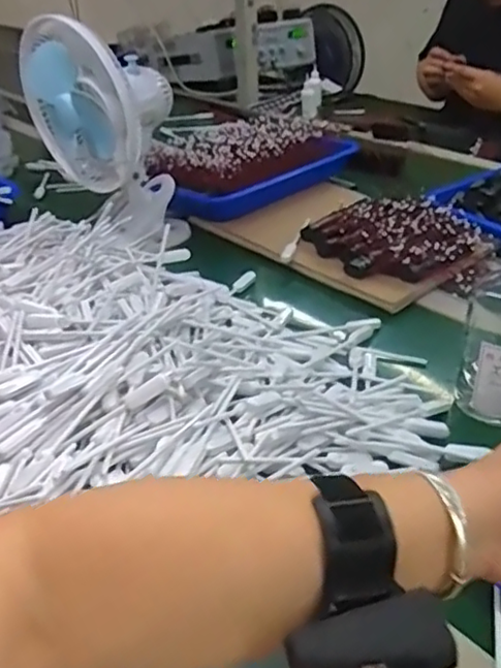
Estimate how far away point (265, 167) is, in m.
1.081
